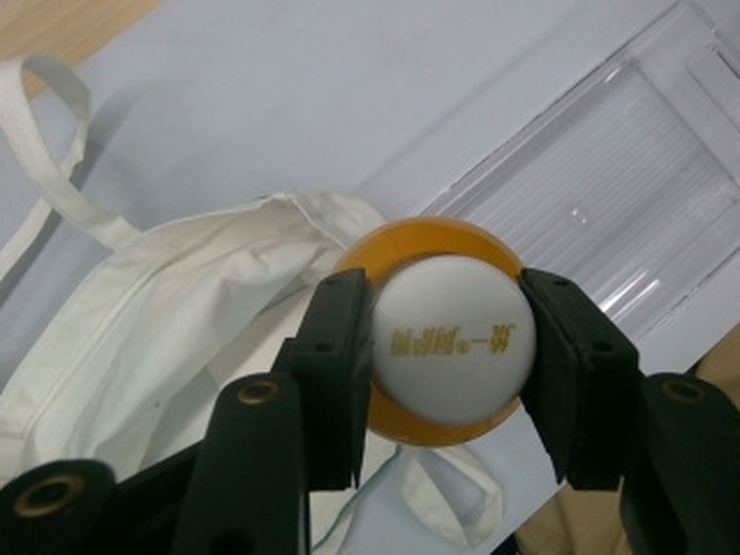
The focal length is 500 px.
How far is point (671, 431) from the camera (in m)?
0.062
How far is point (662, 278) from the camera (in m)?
0.407
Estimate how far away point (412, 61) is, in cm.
40.4
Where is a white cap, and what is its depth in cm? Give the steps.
Location: (452, 317)
Opposite edges: (453, 255), (453, 424)
Apparent size = 424 − 255 = 169 px
Physical size ≈ 3.1 cm
Depth = focal length × physical size ÷ apparent size = 500 × 3.1 ÷ 169 = 9.2 cm
